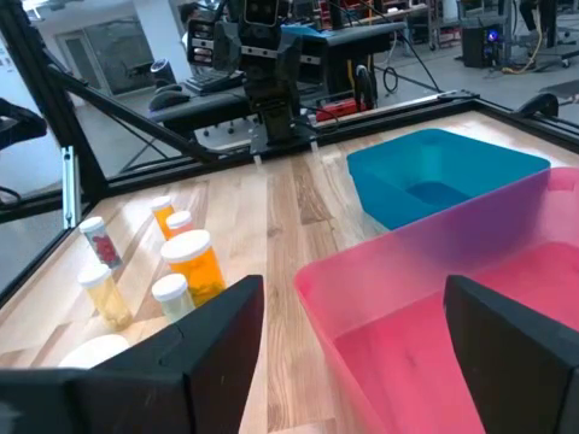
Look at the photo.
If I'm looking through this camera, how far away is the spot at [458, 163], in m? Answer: 0.451m.
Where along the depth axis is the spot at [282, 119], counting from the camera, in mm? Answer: 715mm.
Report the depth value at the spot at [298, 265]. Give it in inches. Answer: 16.3in.
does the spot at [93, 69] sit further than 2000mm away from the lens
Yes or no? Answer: Yes.
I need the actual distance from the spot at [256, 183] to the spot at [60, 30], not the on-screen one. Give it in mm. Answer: 3716mm.
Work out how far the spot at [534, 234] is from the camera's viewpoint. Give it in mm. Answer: 353mm.
